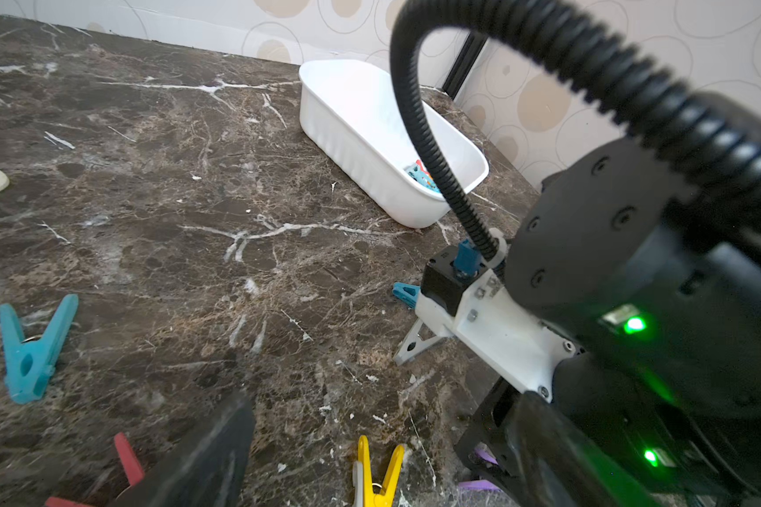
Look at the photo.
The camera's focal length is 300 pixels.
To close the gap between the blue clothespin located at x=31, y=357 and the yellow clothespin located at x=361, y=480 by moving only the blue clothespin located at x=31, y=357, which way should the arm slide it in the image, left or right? right
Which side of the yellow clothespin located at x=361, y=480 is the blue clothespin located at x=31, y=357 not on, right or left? right
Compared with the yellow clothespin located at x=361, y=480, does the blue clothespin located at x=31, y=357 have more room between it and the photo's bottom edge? yes
